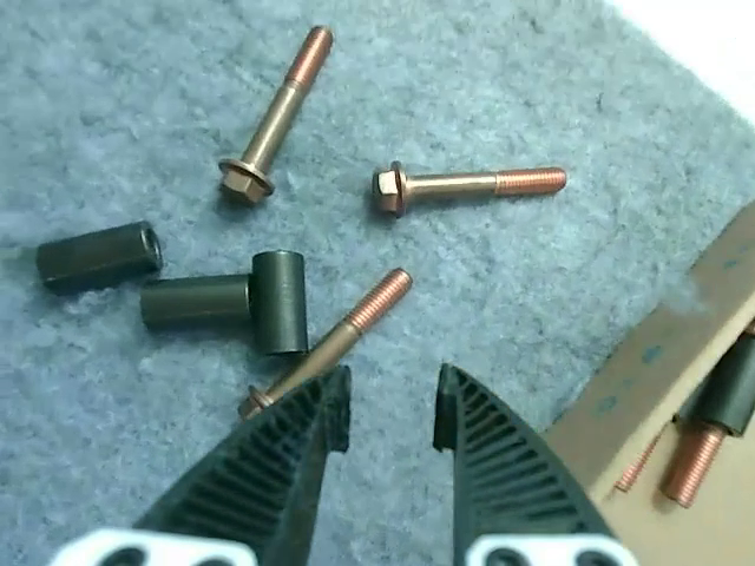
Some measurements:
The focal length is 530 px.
How much is the width of the outer sleeve at column 98, row 258?
1.8cm

